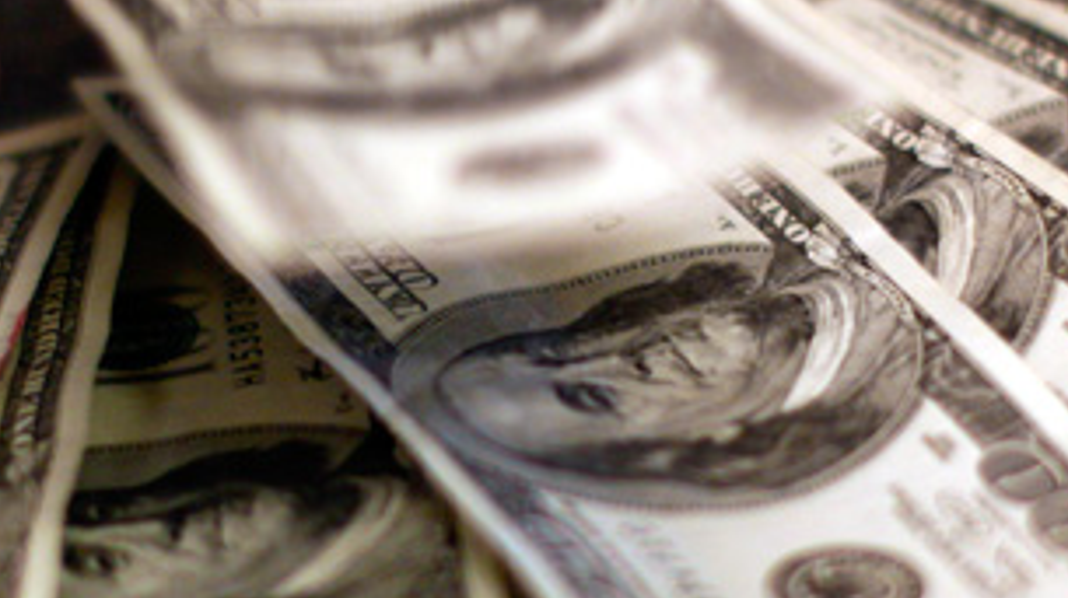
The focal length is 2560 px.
Question: how long is the engraved portrait oval near (674, 379)
Report lengths in m.
Answer: 0.06 m

